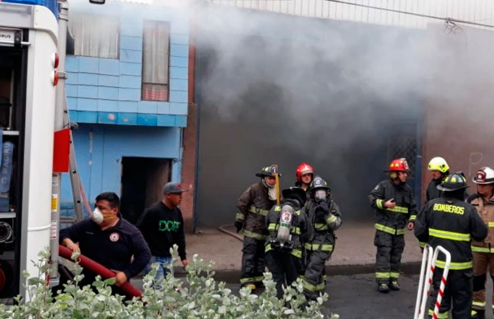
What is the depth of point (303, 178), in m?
7.312
